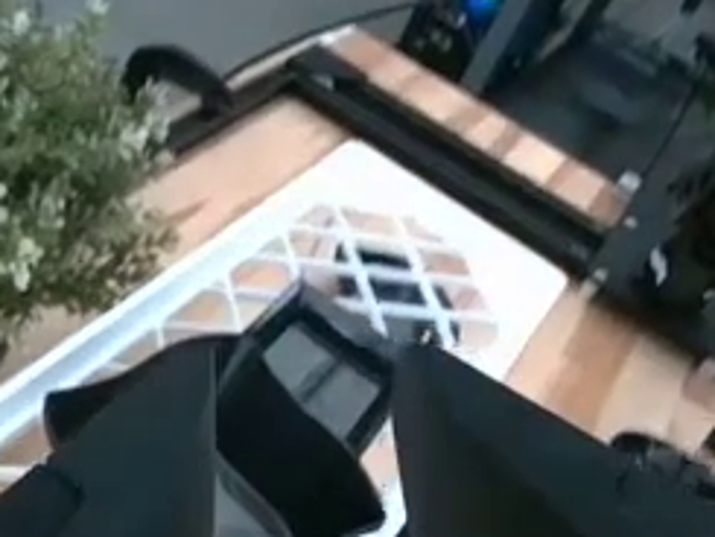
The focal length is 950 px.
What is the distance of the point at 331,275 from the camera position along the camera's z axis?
0.460 m

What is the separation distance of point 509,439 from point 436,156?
779 millimetres

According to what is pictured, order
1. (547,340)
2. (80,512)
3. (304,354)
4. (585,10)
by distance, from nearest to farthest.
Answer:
(80,512)
(304,354)
(547,340)
(585,10)

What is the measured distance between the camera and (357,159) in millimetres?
531

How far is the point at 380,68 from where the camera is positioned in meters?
0.943

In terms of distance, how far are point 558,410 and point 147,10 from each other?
7.088 feet

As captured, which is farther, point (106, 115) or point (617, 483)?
point (106, 115)

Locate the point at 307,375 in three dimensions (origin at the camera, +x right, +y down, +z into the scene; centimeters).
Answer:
(-2.1, 4.2, 37.8)

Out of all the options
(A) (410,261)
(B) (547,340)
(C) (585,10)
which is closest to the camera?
(A) (410,261)

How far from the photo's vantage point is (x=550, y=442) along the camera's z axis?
8.2cm

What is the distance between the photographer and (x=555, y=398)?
689 mm

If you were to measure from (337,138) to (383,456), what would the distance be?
487 mm

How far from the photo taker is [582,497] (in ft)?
0.237

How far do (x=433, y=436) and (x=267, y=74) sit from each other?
2.528 ft

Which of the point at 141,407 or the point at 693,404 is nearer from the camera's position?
the point at 141,407

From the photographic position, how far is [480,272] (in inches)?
19.79

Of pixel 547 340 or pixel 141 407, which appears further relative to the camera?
pixel 547 340

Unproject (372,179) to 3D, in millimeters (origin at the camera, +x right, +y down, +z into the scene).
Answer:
(6, -49, 525)

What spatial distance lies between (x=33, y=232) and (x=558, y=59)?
2.409 m

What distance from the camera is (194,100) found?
76.0 cm

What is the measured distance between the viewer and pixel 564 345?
0.740 m

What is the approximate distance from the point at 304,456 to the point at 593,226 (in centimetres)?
57.0

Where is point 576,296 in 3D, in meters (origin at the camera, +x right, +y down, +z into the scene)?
(0.173, 0.021, 0.796)
